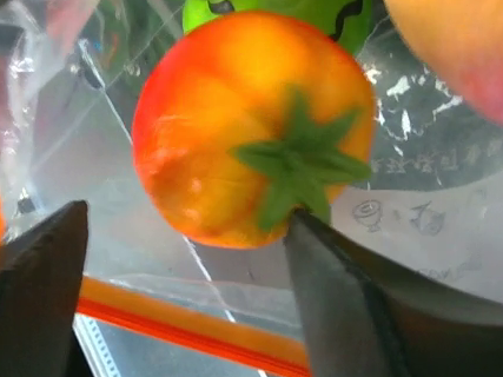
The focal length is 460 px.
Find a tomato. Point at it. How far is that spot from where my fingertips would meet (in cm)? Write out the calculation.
Where the fingertips would meet: at (181, 212), depth ≈ 14.9 cm
Tomato: at (255, 120), depth ≈ 12.9 cm
Ahead = object depth - fingertip depth = 12.9 - 14.9 = -2.0 cm
Right of the fingertips ≈ 2.1 cm
Down from the fingertips ≈ -2.8 cm
Distance = √(ahead² + right² + down²) = √((-2.0)² + 2.1² + (-2.8)²) = 4.0 cm
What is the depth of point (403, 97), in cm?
25.1
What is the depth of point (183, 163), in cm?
13.5
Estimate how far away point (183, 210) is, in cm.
13.8
